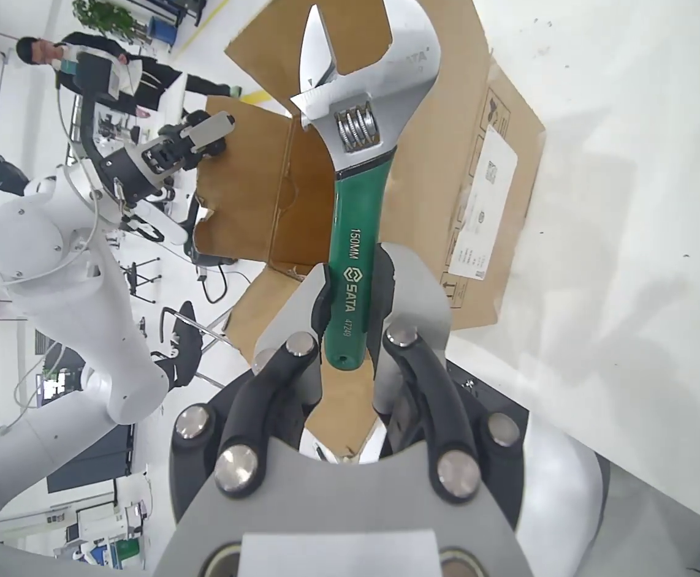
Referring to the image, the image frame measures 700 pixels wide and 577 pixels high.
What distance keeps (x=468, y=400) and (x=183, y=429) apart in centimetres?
7.0

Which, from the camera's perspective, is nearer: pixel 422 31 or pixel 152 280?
pixel 422 31

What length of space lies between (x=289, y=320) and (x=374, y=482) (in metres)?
0.055

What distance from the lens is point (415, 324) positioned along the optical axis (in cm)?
9.3

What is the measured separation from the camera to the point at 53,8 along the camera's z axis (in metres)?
3.546

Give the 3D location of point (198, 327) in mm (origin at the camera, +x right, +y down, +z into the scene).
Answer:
(-917, 237, 1762)

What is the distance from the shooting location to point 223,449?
6.2cm

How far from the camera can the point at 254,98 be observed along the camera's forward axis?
2421 millimetres

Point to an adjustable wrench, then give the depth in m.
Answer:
(366,130), 0.106 m

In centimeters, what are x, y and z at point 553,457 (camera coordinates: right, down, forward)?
(24.4, 20.5, 34.9)

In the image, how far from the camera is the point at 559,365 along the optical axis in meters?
0.309

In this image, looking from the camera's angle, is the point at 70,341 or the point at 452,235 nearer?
the point at 452,235

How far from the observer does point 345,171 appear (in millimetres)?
112

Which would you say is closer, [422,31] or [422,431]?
[422,431]

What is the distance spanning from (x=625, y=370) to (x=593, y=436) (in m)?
0.075

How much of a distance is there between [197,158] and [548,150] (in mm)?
401

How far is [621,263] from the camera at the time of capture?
270mm

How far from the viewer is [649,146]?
0.818 ft
